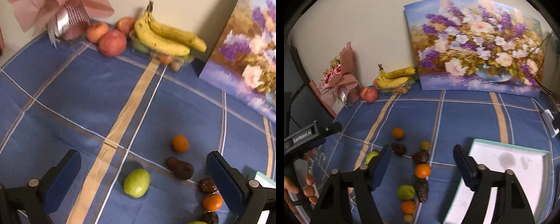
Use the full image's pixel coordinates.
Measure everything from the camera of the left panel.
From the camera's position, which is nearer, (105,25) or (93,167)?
(93,167)

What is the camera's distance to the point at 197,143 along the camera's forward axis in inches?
11.97

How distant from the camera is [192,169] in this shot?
0.249 m

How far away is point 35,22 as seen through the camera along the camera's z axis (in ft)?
0.899

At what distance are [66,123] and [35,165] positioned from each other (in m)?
0.109

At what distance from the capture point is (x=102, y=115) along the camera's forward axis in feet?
0.989

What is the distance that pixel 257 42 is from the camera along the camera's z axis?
0.896 ft

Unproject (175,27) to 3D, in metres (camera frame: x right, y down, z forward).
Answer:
(0.112, -0.255, 0.395)

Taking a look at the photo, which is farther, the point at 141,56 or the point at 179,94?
the point at 141,56

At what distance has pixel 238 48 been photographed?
0.311 meters

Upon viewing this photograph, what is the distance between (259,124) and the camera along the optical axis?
0.364 metres

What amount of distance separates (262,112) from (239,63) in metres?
0.212

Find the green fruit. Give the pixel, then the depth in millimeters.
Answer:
(137, 183), 218 millimeters

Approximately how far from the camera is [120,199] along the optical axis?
225mm

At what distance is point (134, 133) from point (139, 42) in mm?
242

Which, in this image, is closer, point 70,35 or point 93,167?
point 93,167

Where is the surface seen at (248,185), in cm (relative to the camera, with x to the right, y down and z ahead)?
(6.0, 4.1, 5.9)

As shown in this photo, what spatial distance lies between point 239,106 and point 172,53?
0.261 metres
